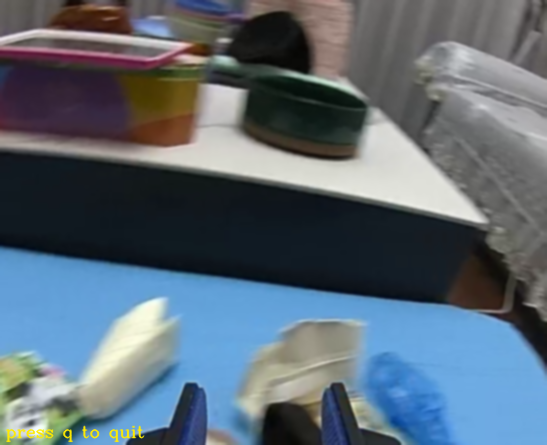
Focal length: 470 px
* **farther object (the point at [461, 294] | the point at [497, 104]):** point at [497, 104]
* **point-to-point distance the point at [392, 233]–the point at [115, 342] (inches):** 10.4
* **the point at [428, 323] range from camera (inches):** 16.9
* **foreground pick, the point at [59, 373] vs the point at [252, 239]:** point at [59, 373]
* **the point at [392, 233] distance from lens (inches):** 16.8
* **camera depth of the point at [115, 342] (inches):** 11.4
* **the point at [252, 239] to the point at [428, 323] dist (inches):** 7.4
